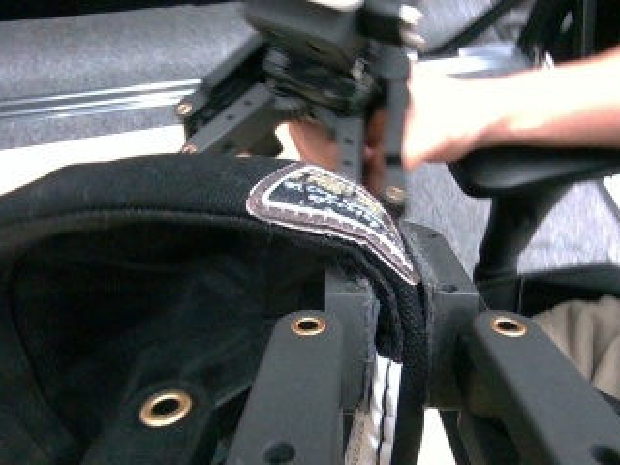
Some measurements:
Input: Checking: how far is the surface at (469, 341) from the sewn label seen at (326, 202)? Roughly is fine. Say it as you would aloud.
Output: thirty-six millimetres
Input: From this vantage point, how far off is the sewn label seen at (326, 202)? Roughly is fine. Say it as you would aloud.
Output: eighty millimetres
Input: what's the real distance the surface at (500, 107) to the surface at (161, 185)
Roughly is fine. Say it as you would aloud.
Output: two hundred forty-eight millimetres
